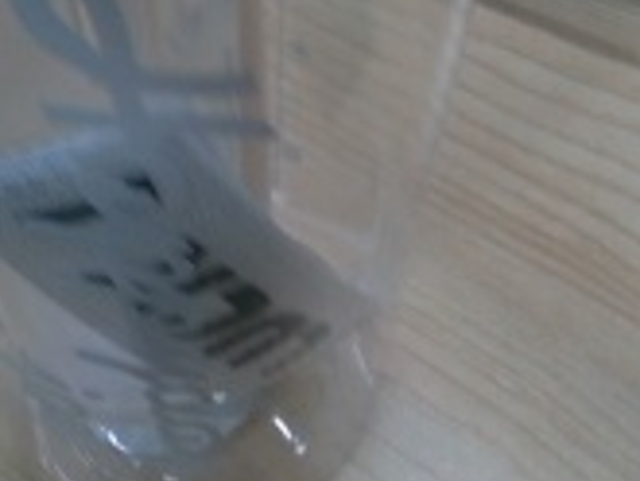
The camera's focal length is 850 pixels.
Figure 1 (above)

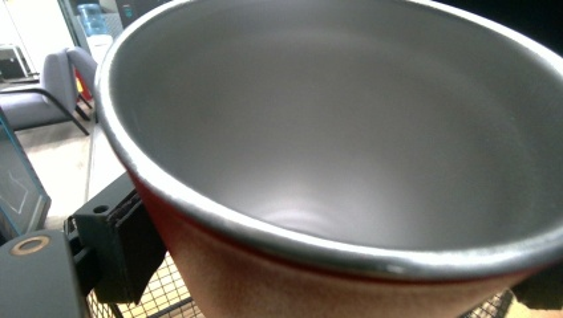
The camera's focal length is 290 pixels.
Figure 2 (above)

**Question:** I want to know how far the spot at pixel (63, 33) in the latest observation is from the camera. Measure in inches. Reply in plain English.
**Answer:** From the lens, the spot at pixel (63, 33) in the latest observation is about 150.5 inches away.

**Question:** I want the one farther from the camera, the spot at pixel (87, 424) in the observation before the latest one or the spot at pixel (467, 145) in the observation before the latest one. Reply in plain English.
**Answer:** Of the spot at pixel (87, 424) in the observation before the latest one and the spot at pixel (467, 145) in the observation before the latest one, the camera is farther from the spot at pixel (467, 145) in the observation before the latest one.

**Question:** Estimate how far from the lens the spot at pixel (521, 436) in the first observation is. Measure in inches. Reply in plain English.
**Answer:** The depth of the spot at pixel (521, 436) in the first observation is 6.2 inches.

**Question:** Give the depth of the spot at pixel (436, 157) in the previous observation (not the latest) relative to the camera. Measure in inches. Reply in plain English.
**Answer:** The spot at pixel (436, 157) in the previous observation (not the latest) sits 7.8 inches from the camera.

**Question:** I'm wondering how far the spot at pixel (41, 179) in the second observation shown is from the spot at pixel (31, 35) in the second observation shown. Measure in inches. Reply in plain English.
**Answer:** From the spot at pixel (31, 35) in the second observation shown to the spot at pixel (41, 179) in the second observation shown it is 104.7 inches.

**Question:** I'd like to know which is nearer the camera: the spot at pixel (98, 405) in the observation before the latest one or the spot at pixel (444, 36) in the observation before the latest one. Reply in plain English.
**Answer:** Out of the spot at pixel (98, 405) in the observation before the latest one and the spot at pixel (444, 36) in the observation before the latest one, closest to the camera is the spot at pixel (98, 405) in the observation before the latest one.

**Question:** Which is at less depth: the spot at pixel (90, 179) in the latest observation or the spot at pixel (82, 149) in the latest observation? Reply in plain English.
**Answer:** Between the spot at pixel (90, 179) in the latest observation and the spot at pixel (82, 149) in the latest observation, the one more in the foreground is the spot at pixel (90, 179) in the latest observation.

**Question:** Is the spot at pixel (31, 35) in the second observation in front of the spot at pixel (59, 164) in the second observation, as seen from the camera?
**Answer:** no

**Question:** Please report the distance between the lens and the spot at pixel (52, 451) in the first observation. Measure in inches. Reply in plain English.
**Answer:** The distance between the lens and the spot at pixel (52, 451) in the first observation is 5.9 inches.

